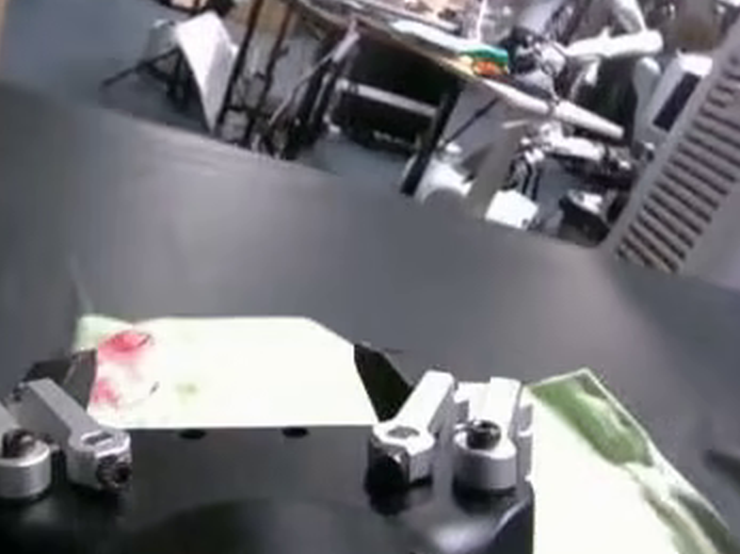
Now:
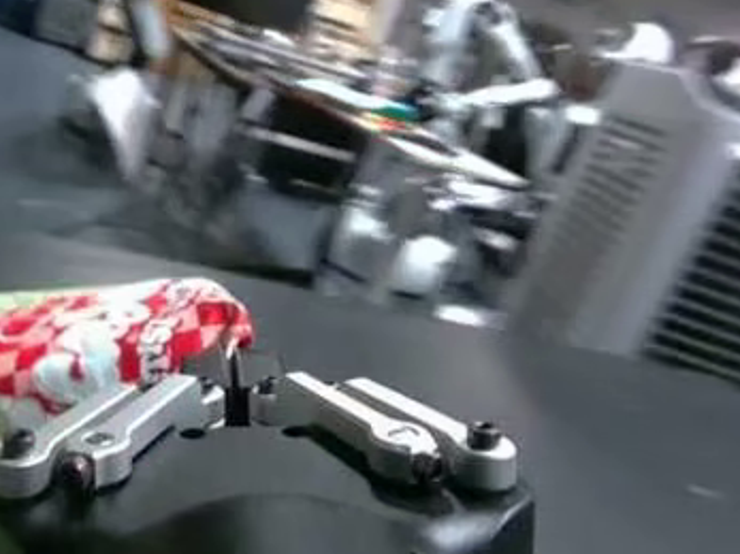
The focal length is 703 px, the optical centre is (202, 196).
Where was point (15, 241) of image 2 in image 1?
[136, 129]
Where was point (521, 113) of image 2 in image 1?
[626, 66]
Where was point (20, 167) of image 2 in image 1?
[104, 106]
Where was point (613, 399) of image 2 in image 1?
[727, 324]
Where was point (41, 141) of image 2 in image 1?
[125, 83]
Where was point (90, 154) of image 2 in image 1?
[172, 96]
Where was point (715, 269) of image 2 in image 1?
out of view
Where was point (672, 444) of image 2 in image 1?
out of view
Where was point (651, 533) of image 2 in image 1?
out of view
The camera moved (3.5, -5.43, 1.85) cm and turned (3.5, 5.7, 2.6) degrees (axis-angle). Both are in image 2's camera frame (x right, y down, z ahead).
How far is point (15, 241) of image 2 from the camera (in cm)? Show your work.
In image 1: (136, 129)
Lens distortion: small
Corrected for the turn = (136, 129) rotated by (-3.5, -5.7, -2.6) degrees = (63, 176)
Parallax in y = 176 - 241 = -65 px
Pixels from centre = 176 - 196 = -20 px
Depth = (focal length × move down - pixels from centre × move ahead) / parallax = (703 × (-5.43) - (-20) × 1.85) / (-65) = (-3817.29 - (-37)) / (-65) = -3780.29 / (-65) = 58.2 cm
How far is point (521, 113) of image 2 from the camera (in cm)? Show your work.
In image 1: (626, 66)
Lens distortion: small
Corrected for the turn = (626, 66) rotated by (-3.5, -5.7, -2.6) degrees = (527, 99)
Parallax in y = 99 - 113 = -14 px
Pixels from centre = 99 - 196 = -97 px
Depth = (focal length × move down - pixels from centre × move ahead) / parallax = (703 × (-5.43) - (-97) × 1.85) / (-14) = (-3817.29 - (-179.45)) / (-14) = -3637.84 / (-14) = 259.8 cm
